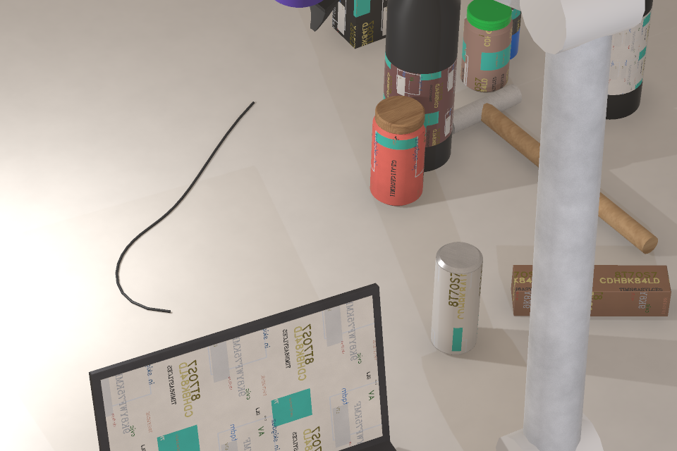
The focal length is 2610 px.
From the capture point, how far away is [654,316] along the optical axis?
3058mm

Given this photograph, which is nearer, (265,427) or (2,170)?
(265,427)

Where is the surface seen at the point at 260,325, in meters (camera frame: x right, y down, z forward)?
(-0.082, 0.104, 2.734)

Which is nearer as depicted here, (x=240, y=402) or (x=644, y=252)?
(x=240, y=402)

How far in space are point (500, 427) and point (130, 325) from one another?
45.0 centimetres

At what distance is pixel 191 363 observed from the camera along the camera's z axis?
8.910ft

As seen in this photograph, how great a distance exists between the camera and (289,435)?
2.815 m

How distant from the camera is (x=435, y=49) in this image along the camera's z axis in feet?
10.246

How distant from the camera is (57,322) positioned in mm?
3028

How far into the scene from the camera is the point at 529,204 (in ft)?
10.515

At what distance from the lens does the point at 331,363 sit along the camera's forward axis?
2.797 meters

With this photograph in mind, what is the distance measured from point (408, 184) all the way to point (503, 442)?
55.6cm

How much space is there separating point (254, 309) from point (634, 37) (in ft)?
1.994

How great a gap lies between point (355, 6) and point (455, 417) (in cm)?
69.0

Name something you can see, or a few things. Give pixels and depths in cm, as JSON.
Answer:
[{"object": "can", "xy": [456, 297], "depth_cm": 293.8}]

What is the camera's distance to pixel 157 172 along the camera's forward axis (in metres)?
3.235

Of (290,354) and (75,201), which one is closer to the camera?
(290,354)

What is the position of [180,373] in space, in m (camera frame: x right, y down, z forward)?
(-0.165, 0.154, 2.715)
